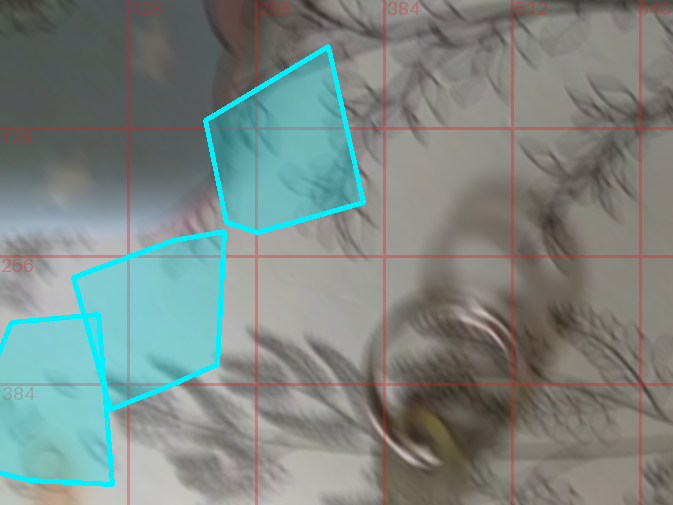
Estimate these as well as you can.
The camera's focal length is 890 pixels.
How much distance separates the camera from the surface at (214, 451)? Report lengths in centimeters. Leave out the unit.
13.4

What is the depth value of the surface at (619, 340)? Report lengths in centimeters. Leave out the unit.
10.6

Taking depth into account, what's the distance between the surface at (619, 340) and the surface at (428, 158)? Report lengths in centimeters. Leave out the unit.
3.3

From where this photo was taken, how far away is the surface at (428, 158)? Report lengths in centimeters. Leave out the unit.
11.5

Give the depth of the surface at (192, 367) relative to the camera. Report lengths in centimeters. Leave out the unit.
13.5

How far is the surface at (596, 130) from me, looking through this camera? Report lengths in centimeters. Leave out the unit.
10.5

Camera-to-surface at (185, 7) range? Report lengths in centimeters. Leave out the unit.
10.8

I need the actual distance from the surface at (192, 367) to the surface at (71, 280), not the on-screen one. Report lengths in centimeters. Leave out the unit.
2.5

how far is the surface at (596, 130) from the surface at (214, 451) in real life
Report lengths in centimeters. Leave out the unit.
7.3

